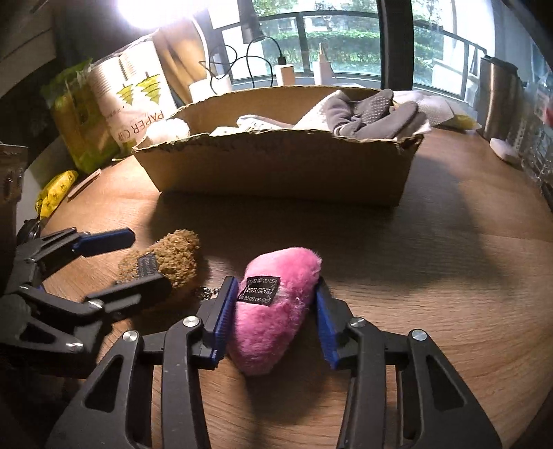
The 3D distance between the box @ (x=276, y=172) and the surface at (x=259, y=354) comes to 0.125 m.
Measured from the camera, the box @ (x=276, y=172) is 0.159 m away.
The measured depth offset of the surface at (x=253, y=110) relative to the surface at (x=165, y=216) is 0.042 m.
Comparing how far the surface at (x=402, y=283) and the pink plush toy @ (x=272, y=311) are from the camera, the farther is the surface at (x=402, y=283).
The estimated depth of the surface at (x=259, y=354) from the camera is 0.083 m.
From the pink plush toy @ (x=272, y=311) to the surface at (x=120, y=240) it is 0.150 m.
